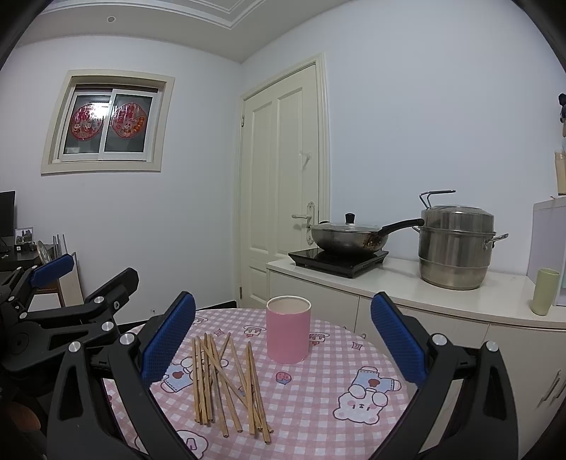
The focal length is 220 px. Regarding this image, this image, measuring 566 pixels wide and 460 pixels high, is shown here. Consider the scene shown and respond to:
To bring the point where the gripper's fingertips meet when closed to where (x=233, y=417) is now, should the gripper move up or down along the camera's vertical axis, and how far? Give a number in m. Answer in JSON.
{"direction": "down", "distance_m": 0.215}

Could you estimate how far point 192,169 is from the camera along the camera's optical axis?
163.0 cm

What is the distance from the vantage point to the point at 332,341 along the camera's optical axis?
417mm

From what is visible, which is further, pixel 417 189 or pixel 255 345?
pixel 417 189

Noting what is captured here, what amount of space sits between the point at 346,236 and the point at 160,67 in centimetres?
199.2

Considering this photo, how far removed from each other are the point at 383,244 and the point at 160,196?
1520 mm

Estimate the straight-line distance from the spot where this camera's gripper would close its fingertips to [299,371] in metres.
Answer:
0.288

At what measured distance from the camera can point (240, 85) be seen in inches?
71.60

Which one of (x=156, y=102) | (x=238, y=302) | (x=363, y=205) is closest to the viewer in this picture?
(x=363, y=205)

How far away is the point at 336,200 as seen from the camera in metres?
1.177

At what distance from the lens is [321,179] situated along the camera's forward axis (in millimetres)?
1227

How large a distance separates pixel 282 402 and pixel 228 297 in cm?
179.4

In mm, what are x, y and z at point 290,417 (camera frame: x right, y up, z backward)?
(12, -254, -220)

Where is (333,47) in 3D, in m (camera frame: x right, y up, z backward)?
(0.342, 1.224, -1.054)

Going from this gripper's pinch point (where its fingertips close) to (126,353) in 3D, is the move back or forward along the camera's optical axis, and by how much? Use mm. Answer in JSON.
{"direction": "back", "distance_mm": 74}

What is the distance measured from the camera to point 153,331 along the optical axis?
0.074 m

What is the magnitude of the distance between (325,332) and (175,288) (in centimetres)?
149.8

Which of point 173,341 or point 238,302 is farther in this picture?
point 238,302

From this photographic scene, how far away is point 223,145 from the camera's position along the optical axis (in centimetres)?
179.2

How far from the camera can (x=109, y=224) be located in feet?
3.977

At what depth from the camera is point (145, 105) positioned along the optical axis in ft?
4.387

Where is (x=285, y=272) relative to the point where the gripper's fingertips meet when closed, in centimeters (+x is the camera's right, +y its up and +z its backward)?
(1.1, -11.2, -64.4)

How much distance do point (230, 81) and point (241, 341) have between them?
220.9 centimetres

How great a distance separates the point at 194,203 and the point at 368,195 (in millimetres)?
1304

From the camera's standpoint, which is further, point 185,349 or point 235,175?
point 235,175

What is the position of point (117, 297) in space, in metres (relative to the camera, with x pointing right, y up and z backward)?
(-0.102, -0.041, -0.104)

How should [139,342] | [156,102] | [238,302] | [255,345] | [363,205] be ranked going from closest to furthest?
[139,342] → [255,345] → [363,205] → [156,102] → [238,302]
